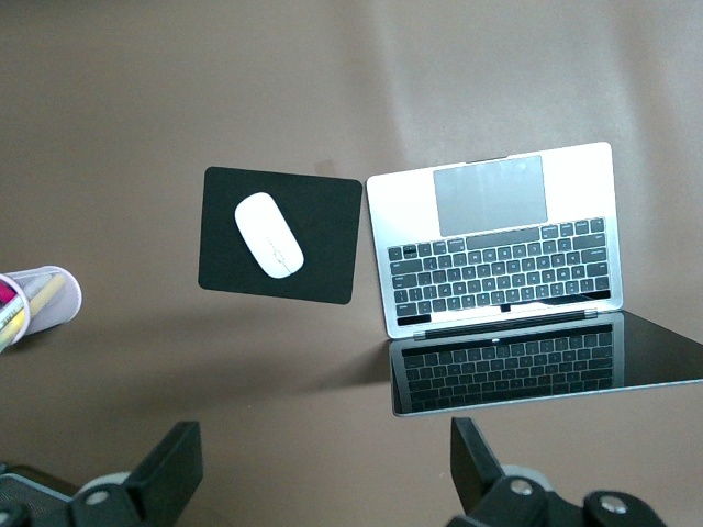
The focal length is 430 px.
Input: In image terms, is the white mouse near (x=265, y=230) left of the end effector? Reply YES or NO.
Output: YES
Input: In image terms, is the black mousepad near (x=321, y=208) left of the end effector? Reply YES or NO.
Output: YES
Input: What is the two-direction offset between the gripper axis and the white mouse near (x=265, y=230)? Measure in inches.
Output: The in-plane displacement from the gripper axis to the white mouse near (x=265, y=230) amounts to 4.0 inches left and 3.0 inches up.
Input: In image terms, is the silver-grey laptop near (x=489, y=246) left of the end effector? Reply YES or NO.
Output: NO
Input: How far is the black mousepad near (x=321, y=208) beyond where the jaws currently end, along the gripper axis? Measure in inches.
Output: The fingertips would draw even with the black mousepad near (x=321, y=208) after a forward move of 15.5 inches.
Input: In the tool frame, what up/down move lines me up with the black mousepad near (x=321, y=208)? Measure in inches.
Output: The up/down offset of the black mousepad near (x=321, y=208) from the tool axis, in the gripper's frame, is 4.2 inches up.
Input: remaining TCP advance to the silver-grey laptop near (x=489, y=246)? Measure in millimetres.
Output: The silver-grey laptop near (x=489, y=246) lies ahead of the gripper tips, along the gripper axis, by 379 millimetres.
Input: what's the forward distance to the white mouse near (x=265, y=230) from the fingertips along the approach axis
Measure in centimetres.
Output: In the gripper's forward direction, the gap from the tips to the white mouse near (x=265, y=230) measures 37.3 centimetres.
